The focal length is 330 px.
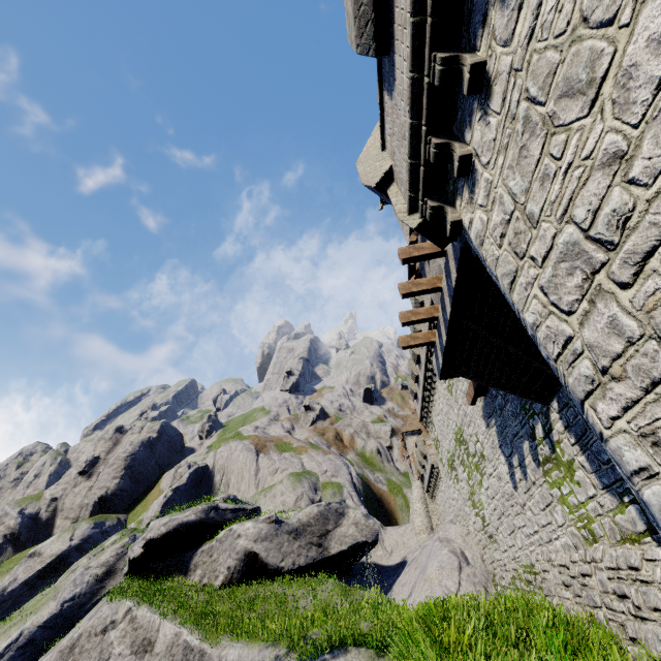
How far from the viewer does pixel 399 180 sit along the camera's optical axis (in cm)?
691

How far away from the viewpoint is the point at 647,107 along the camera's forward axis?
2057 millimetres

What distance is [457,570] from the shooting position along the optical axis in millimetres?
20484

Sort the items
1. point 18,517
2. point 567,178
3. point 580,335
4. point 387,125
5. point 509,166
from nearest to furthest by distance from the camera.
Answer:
1. point 567,178
2. point 580,335
3. point 509,166
4. point 387,125
5. point 18,517

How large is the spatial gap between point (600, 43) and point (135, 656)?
92.7ft

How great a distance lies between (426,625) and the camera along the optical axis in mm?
8703

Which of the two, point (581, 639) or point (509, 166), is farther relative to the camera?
point (581, 639)

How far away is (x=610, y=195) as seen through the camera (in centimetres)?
243

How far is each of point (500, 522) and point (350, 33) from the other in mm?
20180

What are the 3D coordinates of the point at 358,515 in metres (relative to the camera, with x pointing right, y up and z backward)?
(2.57, -16.76, -29.88)

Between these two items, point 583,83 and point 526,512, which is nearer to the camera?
point 583,83

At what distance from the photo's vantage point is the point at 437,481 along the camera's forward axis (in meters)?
31.4

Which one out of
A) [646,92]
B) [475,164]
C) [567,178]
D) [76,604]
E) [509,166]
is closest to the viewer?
[646,92]

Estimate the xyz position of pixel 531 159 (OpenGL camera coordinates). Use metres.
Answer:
(1.98, 1.69, -3.27)

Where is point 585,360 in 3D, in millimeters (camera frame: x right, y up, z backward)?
(2335, -279, -3031)

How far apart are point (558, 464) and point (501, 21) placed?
1156 cm

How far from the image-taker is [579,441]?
9.12 meters

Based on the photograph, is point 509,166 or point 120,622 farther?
point 120,622

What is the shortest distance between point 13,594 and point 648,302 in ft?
209

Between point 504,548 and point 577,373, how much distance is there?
18.4m

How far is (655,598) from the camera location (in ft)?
22.6

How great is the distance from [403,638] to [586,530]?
20.0 feet

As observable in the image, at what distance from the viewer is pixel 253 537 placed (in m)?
24.1
